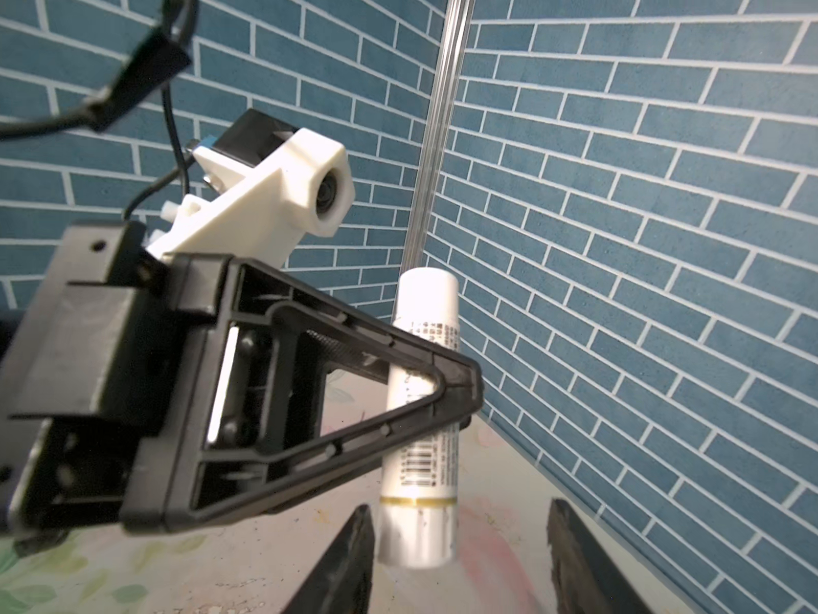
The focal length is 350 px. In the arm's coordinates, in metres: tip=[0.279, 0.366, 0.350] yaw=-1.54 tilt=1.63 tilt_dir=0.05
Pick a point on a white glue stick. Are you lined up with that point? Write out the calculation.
White glue stick: pixel (418, 487)
Where the gripper would land, going straight down: (442, 549)
Gap right in the picture ~ -0.010 m
Gap up in the picture ~ 0.009 m
Picture right, in the arm's axes = (cos(yaw), sin(yaw)) = (cos(-1.54), sin(-1.54)) = (0.031, -1.000)
Picture up, in the arm's axes = (-sin(yaw), cos(yaw)) = (1.000, 0.031)
Move = gap right * picture right + gap up * picture up = -0.010 * (0.031, -1.000) + 0.009 * (1.000, 0.031) = (0.009, 0.010) m
Target = tip + move = (0.279, 0.366) + (0.009, 0.010) = (0.288, 0.376) m
Length of the move = sqrt(0.009**2 + 0.010**2) = 0.013 m
Lined up (within 0.02 m)? 0.013 < 0.02, so yes
